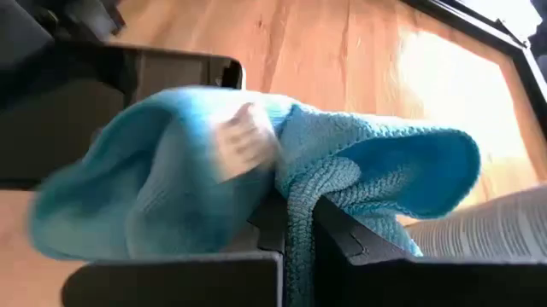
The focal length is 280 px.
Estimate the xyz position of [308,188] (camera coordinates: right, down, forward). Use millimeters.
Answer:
(11, 11, 88)

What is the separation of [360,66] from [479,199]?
0.217m

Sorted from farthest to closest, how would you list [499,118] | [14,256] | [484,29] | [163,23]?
[484,29] → [499,118] → [163,23] → [14,256]

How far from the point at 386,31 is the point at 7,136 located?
463mm

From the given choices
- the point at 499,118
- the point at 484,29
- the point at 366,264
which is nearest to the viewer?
the point at 366,264

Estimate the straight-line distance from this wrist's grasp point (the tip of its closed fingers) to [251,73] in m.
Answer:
0.215

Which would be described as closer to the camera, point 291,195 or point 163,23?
point 291,195

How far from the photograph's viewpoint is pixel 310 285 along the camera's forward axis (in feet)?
0.259

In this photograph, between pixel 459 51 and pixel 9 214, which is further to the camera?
pixel 459 51

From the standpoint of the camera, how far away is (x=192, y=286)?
0.035 metres

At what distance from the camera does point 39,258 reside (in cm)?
16.7

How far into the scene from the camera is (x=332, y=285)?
0.062 meters

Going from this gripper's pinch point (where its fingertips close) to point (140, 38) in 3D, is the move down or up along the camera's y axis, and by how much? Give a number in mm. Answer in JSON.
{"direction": "up", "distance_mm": 132}

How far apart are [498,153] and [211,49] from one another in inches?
15.75

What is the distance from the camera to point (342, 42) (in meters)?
0.374

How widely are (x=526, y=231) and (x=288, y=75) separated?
0.241m

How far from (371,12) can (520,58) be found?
0.335 metres

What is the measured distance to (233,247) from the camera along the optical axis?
0.062 metres

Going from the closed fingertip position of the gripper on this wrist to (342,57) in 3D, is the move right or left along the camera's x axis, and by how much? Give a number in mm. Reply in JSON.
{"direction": "right", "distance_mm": 78}

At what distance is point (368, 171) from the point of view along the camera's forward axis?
0.099 m

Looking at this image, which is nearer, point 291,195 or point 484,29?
point 291,195

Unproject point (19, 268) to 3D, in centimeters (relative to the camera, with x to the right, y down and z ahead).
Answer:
(-15.1, 6.7, 16.2)

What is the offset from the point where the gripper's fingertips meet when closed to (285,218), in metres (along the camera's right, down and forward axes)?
(-0.007, -0.001, -0.032)

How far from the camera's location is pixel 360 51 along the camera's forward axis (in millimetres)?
378

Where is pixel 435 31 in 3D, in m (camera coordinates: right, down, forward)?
(0.282, -0.215, 0.478)

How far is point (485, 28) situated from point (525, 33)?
0.408 ft

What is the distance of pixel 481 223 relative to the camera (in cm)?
17.4
